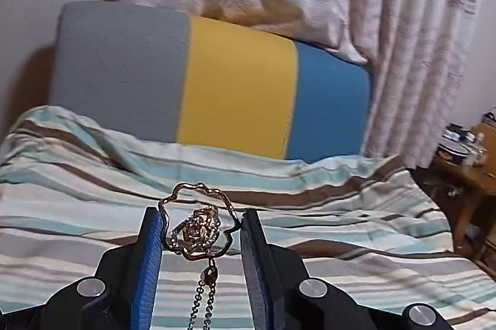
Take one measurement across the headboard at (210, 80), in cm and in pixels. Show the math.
Actual size ≈ 39.0 cm
Edge pixels: (202, 144), (219, 21)
Size in the image = sqrt((219 - 202)^2 + (144 - 21)^2) = 124 px
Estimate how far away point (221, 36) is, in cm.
109.9
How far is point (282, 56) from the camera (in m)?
1.168
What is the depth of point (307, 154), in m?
1.240
